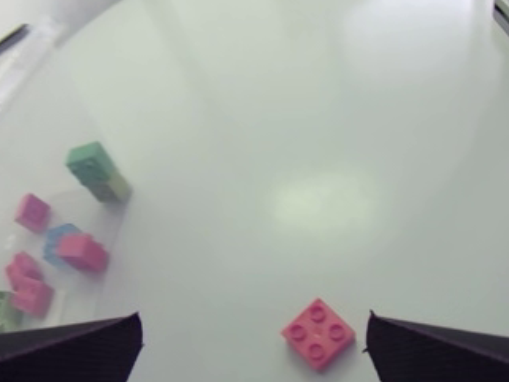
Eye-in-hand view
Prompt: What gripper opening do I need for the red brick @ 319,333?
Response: 3.4 centimetres

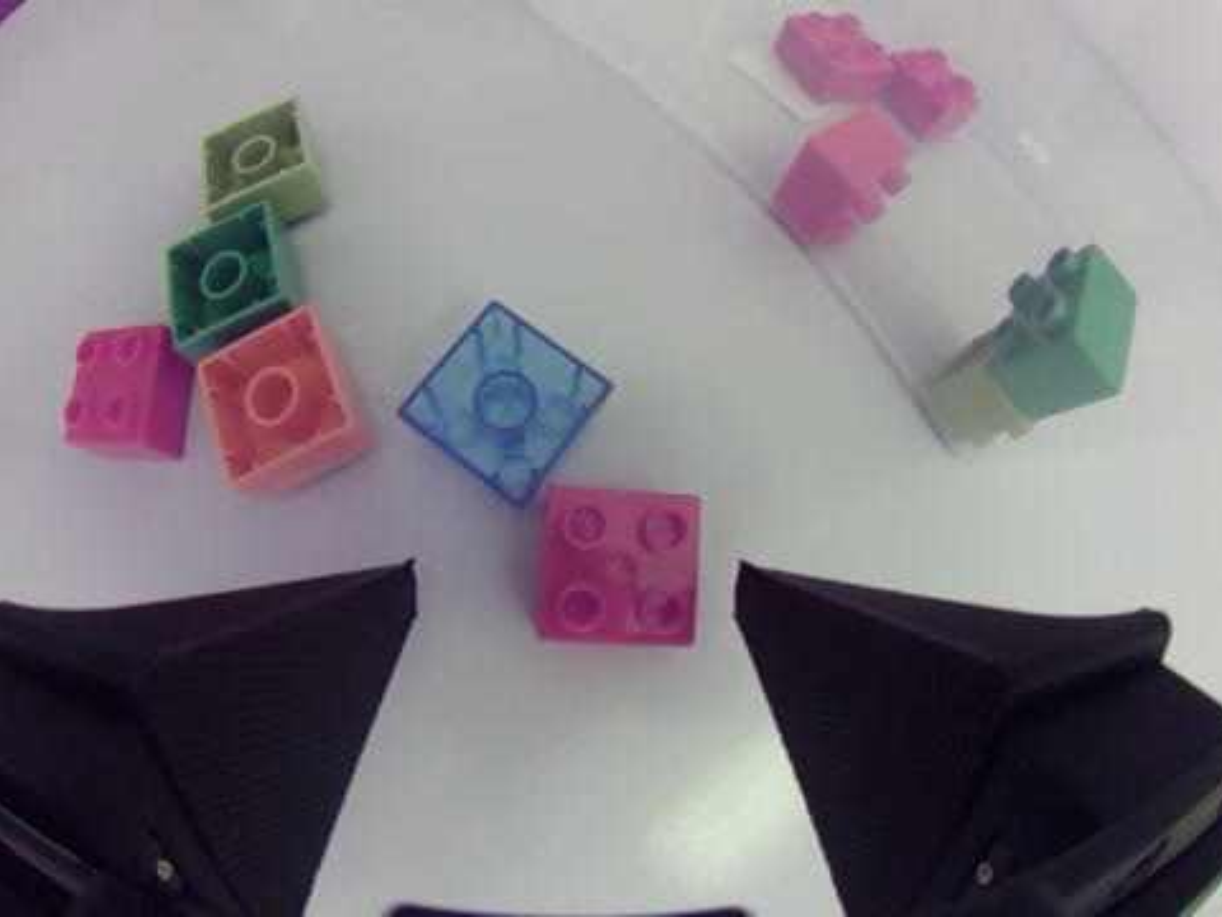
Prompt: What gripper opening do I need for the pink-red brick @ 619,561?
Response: 3.1 centimetres

